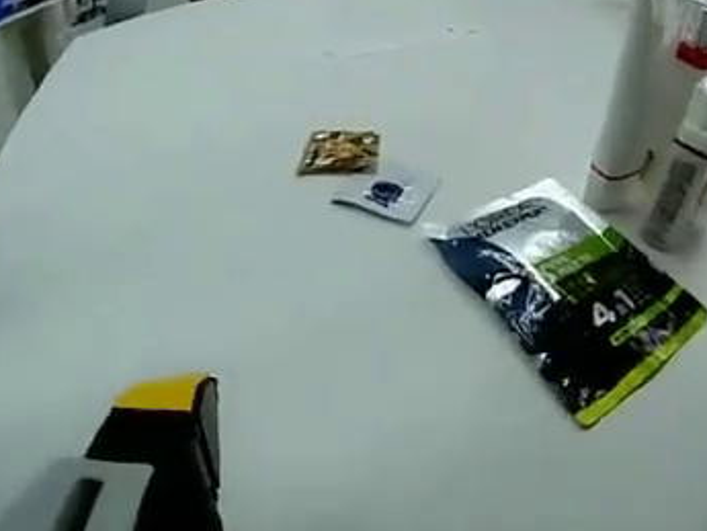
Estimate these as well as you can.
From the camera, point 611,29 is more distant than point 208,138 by 22.1 centimeters.
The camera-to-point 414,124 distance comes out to 38.1 centimeters.
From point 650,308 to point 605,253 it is 5.0 centimeters.
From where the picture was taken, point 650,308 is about 21.3 centimeters away.
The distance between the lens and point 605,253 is 24.6 centimeters.
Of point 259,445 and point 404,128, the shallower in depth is point 259,445.
